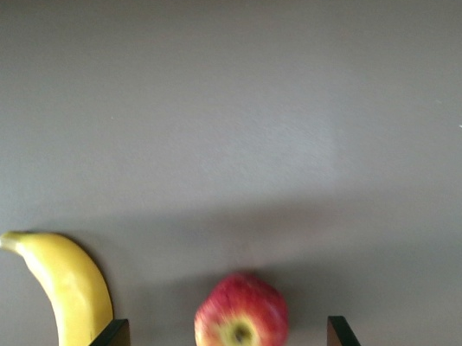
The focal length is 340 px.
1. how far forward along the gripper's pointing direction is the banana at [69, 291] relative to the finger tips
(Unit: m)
0.100 meters
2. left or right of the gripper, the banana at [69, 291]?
Left
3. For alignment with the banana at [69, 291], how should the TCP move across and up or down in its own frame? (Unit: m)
Left by 0.136 meters and down by 0.021 meters
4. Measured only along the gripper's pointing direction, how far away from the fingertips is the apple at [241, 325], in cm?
7.1 centimeters
